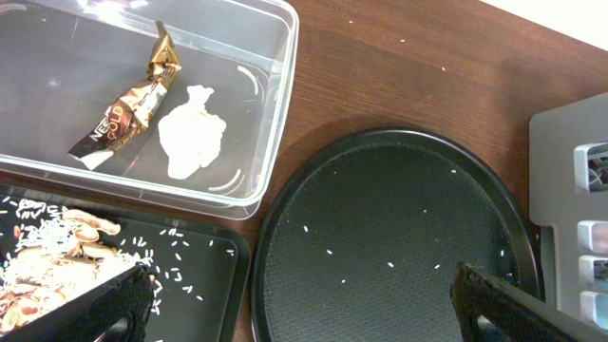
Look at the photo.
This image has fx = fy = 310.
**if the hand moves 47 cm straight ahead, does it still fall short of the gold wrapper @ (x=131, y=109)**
No.

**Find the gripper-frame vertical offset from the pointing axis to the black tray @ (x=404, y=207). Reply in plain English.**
The TCP, moving up or down in the gripper frame to center on the black tray @ (x=404, y=207), needs to go 13.4 cm down.

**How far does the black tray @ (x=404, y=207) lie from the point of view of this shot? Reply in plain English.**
I'd say 37.8 cm.

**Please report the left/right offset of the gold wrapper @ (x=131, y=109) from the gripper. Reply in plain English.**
For the gold wrapper @ (x=131, y=109): 16.6 cm to the left.

